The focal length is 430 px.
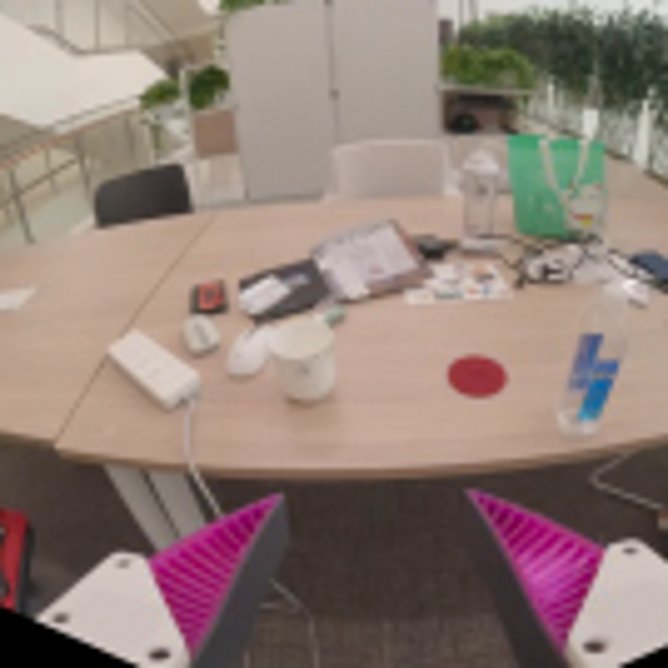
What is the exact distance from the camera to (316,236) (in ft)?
3.717

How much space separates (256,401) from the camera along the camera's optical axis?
64.2cm

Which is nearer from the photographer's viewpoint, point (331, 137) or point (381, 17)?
point (381, 17)

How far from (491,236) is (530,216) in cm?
12.2

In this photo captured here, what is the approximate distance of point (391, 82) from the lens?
285.8 centimetres

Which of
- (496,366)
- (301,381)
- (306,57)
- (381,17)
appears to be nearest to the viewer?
(301,381)

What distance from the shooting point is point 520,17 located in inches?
154.95

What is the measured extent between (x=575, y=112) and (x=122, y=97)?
5530 millimetres

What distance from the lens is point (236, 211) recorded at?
1380 mm

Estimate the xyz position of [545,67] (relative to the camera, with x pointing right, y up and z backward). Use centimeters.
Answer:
(223.2, 295.0, -368.2)

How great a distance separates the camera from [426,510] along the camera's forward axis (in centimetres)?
128.4

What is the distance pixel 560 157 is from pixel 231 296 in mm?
827

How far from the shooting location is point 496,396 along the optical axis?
1.950 ft

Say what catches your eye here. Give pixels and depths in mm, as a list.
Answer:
- long oval table (122, 316): 899 mm

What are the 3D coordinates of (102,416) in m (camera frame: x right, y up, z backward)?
(-0.386, -0.134, -0.637)

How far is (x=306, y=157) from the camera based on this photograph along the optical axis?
3248 millimetres

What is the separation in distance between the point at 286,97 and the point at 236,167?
894 mm

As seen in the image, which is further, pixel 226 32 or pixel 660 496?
pixel 226 32
